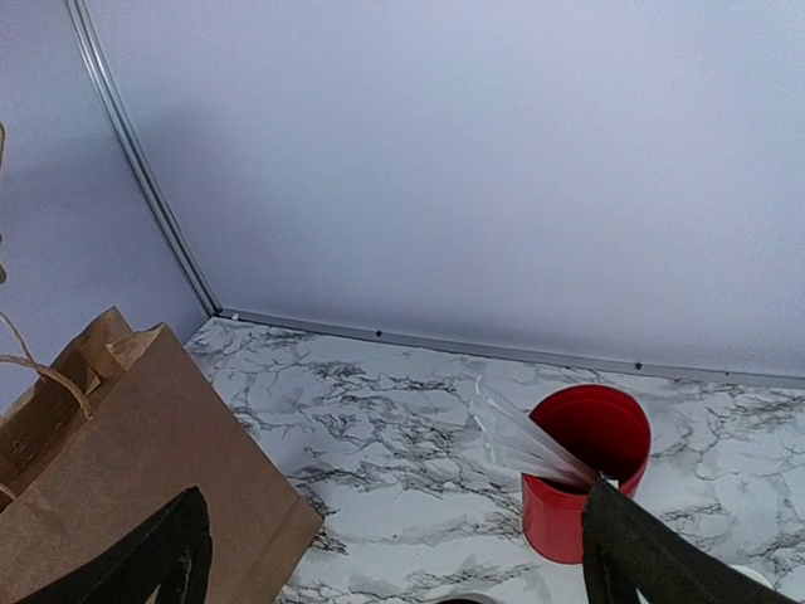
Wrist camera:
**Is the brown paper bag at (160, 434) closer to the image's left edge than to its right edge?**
yes

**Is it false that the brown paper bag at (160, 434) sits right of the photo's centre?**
yes

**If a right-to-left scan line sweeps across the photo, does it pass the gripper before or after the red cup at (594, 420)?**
after

